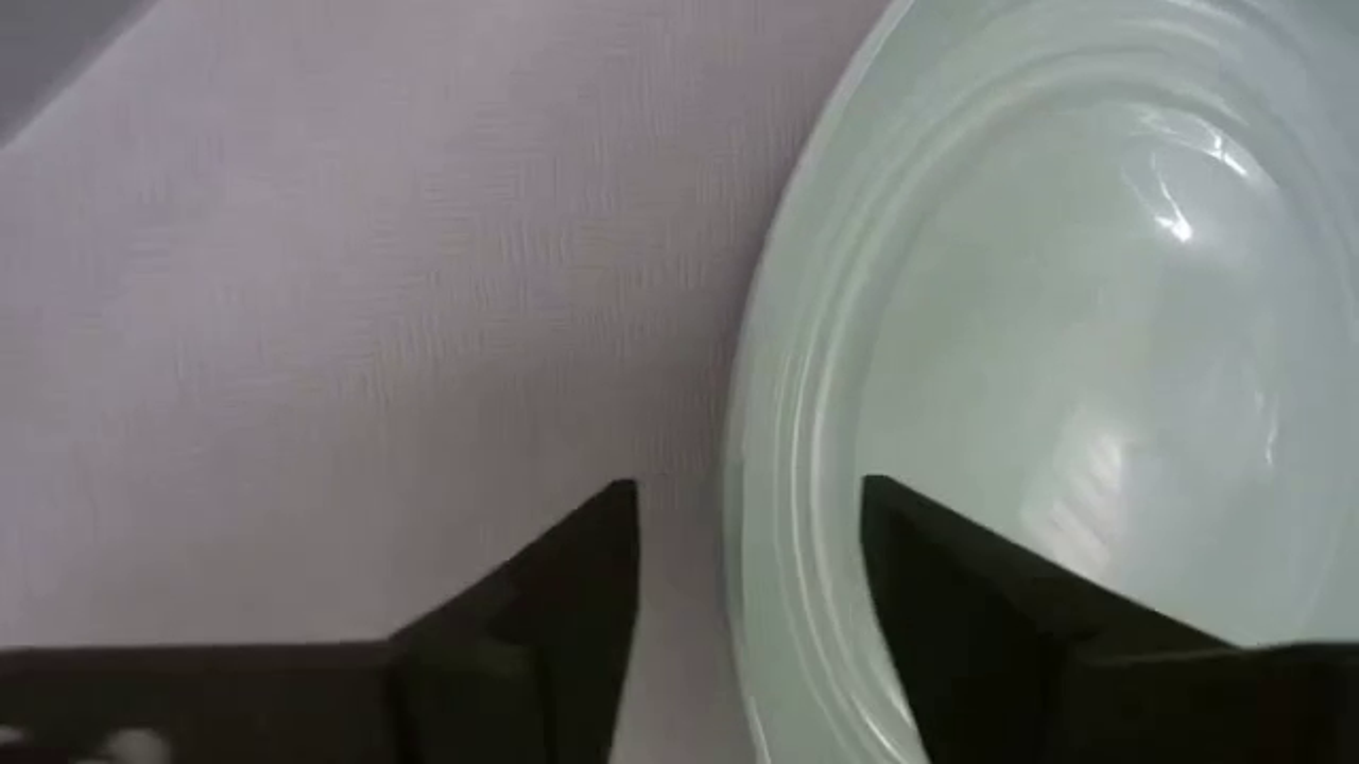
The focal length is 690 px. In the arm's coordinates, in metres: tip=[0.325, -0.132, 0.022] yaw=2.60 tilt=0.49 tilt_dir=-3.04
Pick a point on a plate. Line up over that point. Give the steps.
Plate: pixel (1050, 336)
Spot straight below the gripper: (680, 476)
Offset right in the image ≈ 0.104 m
Offset up in the image ≈ 0.027 m
Image right, in the arm's axes = (cos(yaw), sin(yaw)) = (cos(2.60), sin(2.60)) = (-0.857, 0.516)
Image up, in the arm's axes = (-sin(yaw), cos(yaw)) = (-0.516, -0.857)
Move = offset right × image right + offset up × image up = 0.104 × (-0.857, 0.516) + 0.027 × (-0.516, -0.857) = (-0.103, 0.031) m
New position = tip + move = (0.325, -0.132) + (-0.103, 0.031) = (0.222, -0.101) m
Length of the move = √((-0.103)² + 0.031²) = 0.108 m
Already lined up (within 0.02 m)? 0.108 ≥ 0.02, so no
